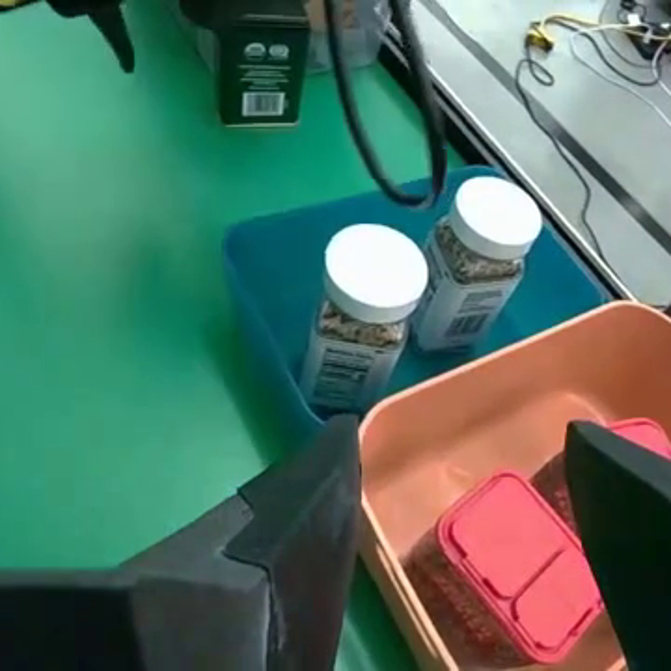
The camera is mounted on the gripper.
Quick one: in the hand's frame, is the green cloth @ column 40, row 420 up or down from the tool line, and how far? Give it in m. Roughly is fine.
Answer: In the gripper's frame, the vertical correction needed to align with the green cloth @ column 40, row 420 is 0.09 metres down.
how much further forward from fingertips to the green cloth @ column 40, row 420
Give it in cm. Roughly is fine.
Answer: 17 centimetres along the approach axis.
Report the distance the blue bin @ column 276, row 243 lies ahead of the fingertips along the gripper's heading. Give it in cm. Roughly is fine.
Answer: About 23 centimetres.
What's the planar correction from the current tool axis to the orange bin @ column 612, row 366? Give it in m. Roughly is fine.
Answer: Aligning the claw with the orange bin @ column 612, row 366 in the gripper's own frame takes 0.11 metres right and 0.08 metres down.
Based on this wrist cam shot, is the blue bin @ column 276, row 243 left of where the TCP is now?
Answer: yes
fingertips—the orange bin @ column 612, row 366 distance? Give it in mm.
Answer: I'd put it at 266 millimetres.
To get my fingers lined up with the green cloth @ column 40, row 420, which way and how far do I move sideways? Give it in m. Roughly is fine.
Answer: 0.19 metres left to line up with the green cloth @ column 40, row 420.
